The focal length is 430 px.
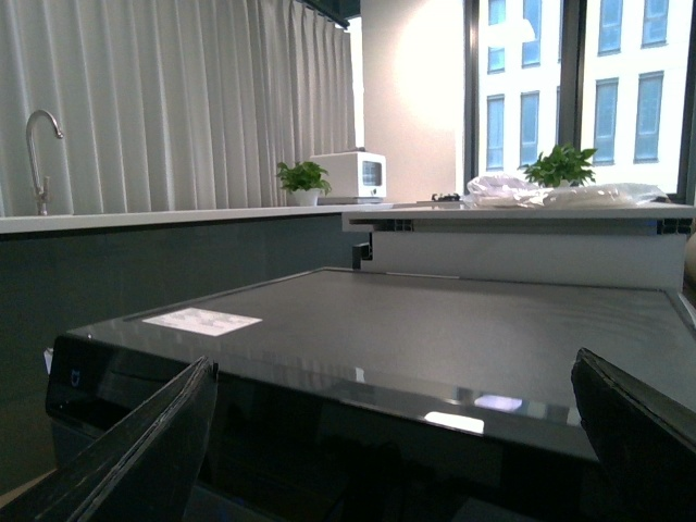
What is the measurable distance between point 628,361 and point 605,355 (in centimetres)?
2.0

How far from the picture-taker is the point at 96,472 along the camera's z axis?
0.064 m

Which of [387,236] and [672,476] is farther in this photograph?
[387,236]

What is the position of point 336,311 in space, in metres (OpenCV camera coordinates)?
(-0.015, 0.058, 0.550)

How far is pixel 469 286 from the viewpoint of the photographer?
69.1 cm

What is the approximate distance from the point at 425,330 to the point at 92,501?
42.1 cm

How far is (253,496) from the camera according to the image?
31.3cm

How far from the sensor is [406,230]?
84.2cm

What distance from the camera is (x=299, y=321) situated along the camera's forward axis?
50.4 cm

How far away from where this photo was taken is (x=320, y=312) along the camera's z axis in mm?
544

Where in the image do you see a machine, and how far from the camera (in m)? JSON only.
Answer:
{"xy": [435, 325], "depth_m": 0.480}

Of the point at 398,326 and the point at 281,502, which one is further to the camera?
the point at 398,326

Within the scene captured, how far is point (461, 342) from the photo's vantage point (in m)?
0.420

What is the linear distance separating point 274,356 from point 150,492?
1.043ft

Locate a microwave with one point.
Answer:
[349,175]

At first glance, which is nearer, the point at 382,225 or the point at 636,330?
the point at 636,330

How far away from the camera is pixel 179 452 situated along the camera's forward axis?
0.082 metres

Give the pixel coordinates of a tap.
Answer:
(30,148)

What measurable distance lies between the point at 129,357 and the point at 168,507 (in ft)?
1.213

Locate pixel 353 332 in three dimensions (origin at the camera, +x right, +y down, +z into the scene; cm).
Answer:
(0.6, 7.1, 46.2)
